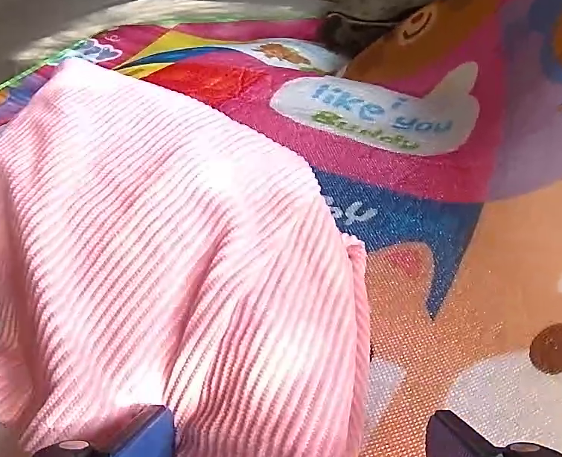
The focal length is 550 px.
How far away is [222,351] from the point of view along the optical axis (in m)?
0.139

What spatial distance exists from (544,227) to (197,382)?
0.175m

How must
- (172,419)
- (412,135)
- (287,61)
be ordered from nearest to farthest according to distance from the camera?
1. (172,419)
2. (412,135)
3. (287,61)

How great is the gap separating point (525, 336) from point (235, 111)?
25.5 cm

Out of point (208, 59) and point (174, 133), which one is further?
point (208, 59)

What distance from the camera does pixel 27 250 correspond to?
15.3 centimetres

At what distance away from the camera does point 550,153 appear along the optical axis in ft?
0.847

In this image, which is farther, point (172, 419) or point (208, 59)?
point (208, 59)

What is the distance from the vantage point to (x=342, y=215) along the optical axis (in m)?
0.287

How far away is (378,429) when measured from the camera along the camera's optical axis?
0.180 m

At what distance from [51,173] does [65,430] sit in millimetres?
83

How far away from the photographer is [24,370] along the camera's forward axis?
0.152m

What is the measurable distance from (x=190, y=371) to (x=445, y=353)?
110 mm

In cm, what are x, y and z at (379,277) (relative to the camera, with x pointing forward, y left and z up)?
(24.6, -4.4, -2.2)

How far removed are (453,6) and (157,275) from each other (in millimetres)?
407

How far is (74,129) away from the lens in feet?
0.583

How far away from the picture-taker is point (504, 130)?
307 millimetres

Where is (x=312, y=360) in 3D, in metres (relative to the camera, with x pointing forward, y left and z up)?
(0.142, -0.008, -0.034)

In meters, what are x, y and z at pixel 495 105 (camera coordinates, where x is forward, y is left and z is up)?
(0.331, -0.135, 0.081)

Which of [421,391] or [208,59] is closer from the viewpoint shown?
[421,391]

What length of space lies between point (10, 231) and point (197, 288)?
0.072 meters

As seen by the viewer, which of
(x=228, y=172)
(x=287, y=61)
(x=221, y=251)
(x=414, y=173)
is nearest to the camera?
(x=221, y=251)

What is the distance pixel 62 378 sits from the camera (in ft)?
0.426
